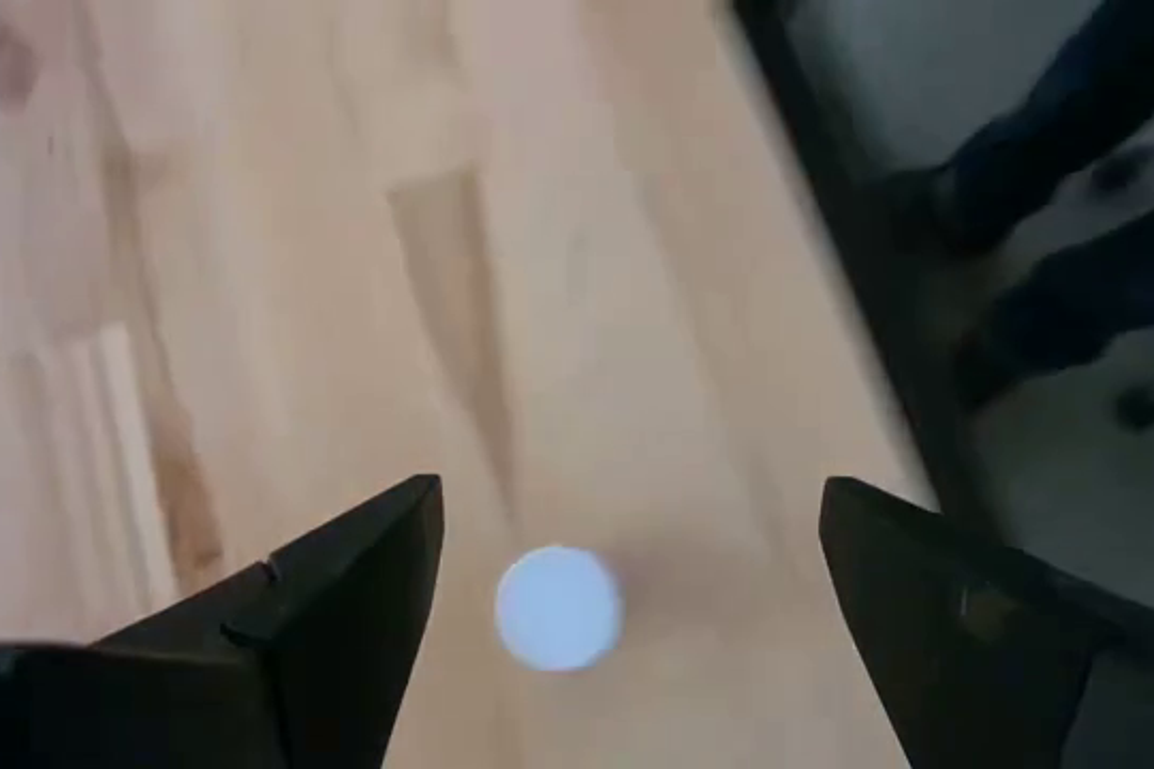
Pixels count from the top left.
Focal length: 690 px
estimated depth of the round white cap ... 0.151 m.
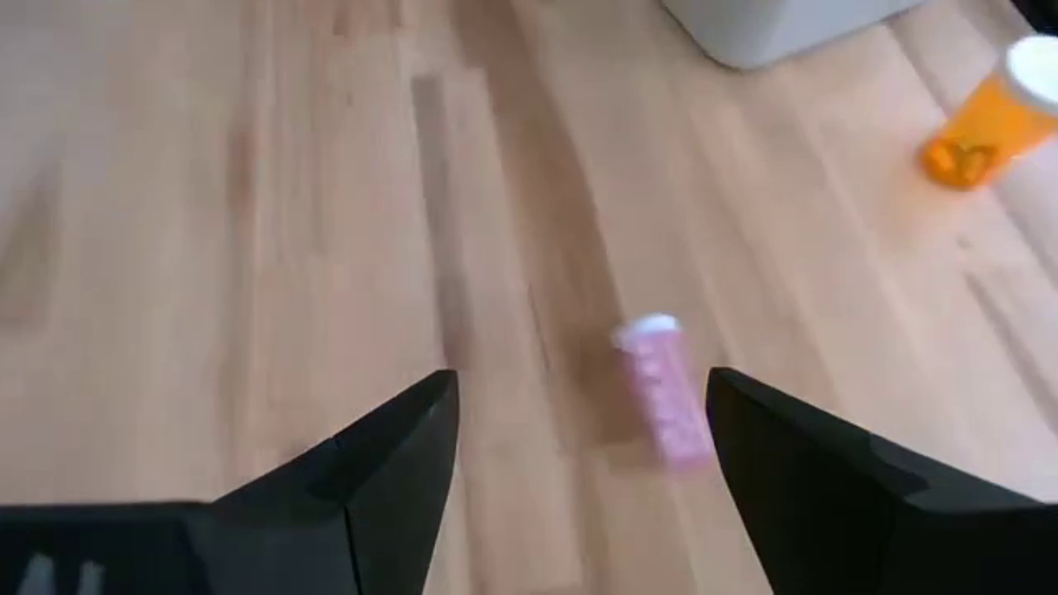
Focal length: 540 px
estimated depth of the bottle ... 0.242 m.
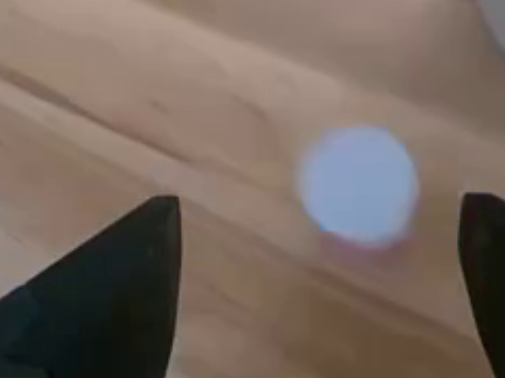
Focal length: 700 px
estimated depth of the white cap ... 0.220 m.
